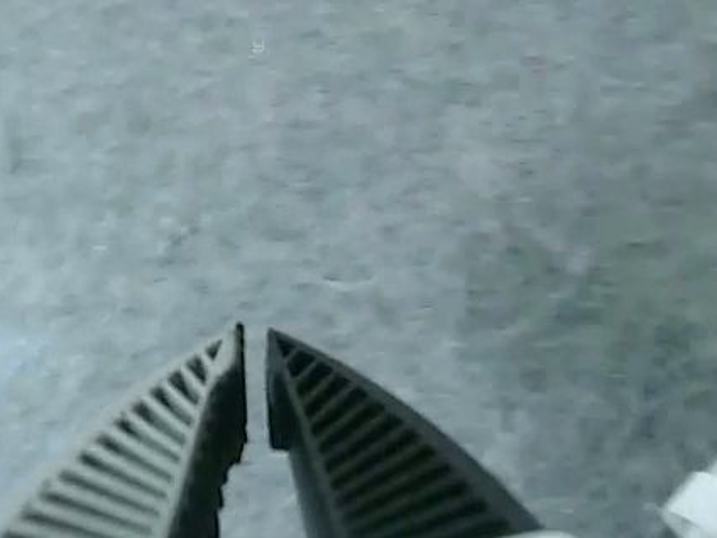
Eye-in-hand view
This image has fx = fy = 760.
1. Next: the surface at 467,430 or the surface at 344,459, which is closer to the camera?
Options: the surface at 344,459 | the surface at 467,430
the surface at 344,459
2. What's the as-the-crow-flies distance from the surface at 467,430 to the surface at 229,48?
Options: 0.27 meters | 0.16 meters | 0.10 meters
0.16 meters
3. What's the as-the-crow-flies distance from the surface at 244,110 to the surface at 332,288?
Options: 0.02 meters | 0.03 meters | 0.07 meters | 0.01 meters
0.07 meters
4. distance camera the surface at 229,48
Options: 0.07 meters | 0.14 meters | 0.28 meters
0.28 meters
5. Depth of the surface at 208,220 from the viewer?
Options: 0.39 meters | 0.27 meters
0.27 meters
